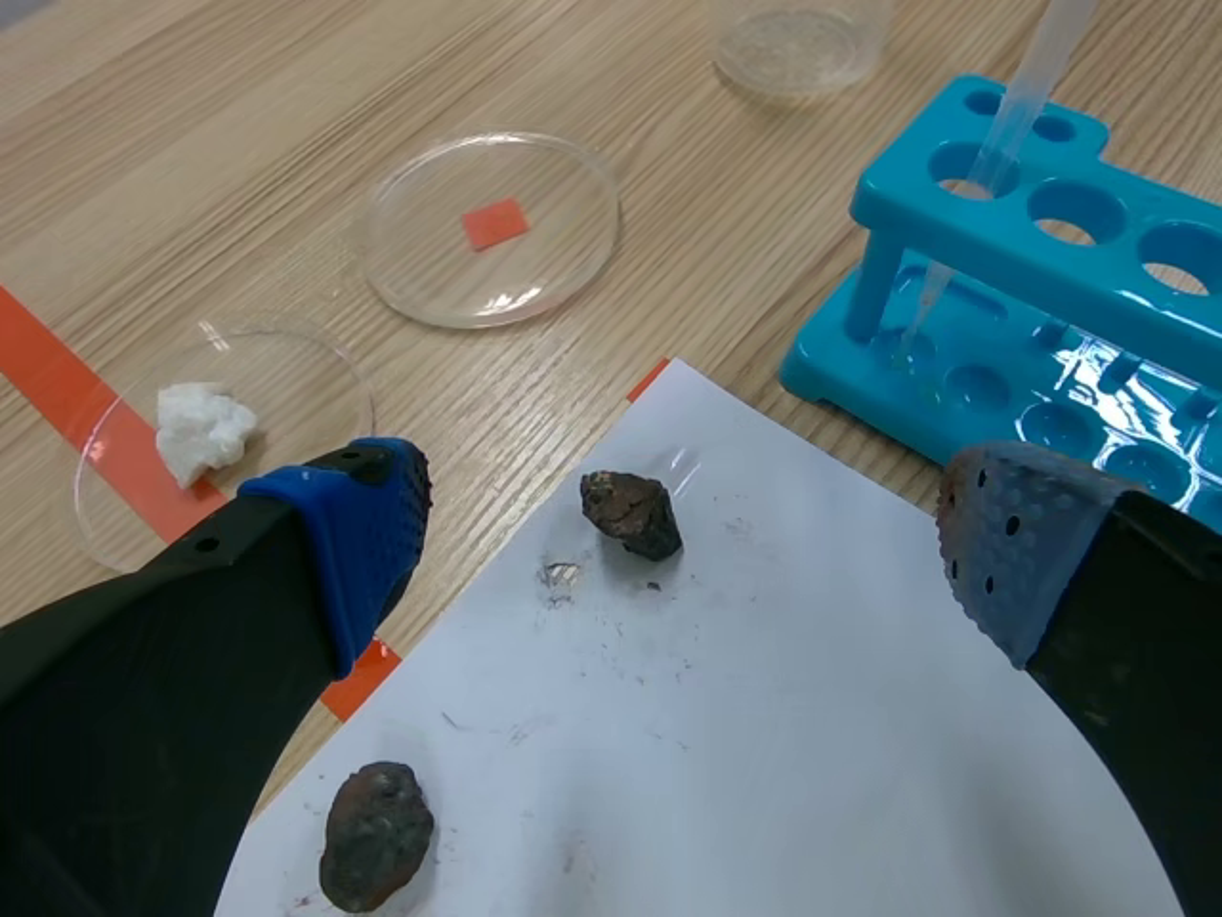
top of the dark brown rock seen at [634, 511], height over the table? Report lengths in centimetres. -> 2.2 cm.
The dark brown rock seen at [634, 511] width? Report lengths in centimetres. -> 2.2 cm.
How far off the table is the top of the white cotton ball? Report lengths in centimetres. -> 1.5 cm.
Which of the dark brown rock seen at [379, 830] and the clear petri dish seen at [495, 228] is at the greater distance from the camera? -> The clear petri dish.
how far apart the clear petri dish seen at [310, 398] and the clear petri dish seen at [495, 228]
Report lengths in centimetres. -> 8.7 cm.
